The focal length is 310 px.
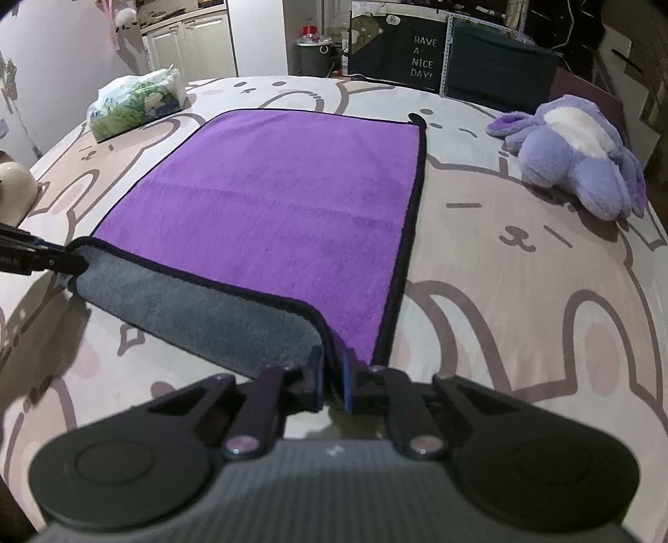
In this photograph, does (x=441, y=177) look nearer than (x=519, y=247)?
No

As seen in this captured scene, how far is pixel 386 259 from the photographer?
8.75 inches

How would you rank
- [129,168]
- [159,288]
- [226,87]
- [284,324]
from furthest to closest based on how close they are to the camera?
[226,87] → [129,168] → [159,288] → [284,324]

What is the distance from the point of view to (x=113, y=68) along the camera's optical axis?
719 millimetres

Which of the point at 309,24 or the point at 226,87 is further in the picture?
the point at 309,24

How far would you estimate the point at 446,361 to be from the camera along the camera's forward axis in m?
0.179

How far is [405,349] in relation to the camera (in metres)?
0.185

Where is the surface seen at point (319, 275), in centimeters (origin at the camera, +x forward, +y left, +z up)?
(21.4, 1.1, 0.5)

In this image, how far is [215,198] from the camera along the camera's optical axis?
0.267 metres

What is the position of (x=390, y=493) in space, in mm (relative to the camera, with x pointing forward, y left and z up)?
(43, -9, -36)

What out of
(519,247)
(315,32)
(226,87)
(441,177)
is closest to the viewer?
(519,247)

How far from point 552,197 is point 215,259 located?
34.9 cm

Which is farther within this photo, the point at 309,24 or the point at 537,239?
the point at 309,24

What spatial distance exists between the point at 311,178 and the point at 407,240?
0.112 metres

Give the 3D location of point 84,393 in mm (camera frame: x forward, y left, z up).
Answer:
(159, 181, -80)

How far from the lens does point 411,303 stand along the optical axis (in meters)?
0.204

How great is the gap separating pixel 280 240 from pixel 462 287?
0.140 meters

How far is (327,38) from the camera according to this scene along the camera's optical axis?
1668 millimetres

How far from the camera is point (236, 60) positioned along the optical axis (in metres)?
1.797

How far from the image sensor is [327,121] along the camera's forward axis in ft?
1.150

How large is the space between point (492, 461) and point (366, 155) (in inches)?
12.02

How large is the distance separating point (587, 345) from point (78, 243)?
434 millimetres

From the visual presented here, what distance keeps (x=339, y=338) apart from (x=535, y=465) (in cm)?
14.7
